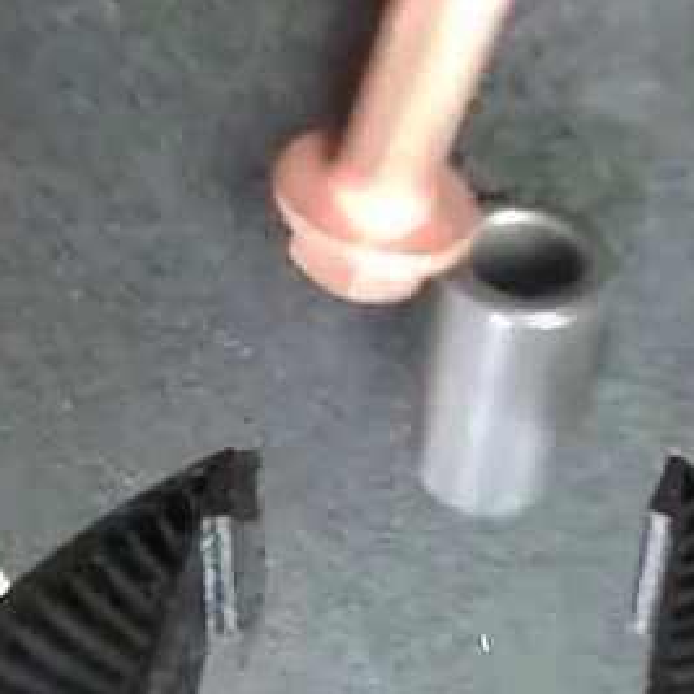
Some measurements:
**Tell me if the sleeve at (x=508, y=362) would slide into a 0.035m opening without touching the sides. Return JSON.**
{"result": true}

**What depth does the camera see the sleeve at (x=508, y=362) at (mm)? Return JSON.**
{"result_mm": 135}

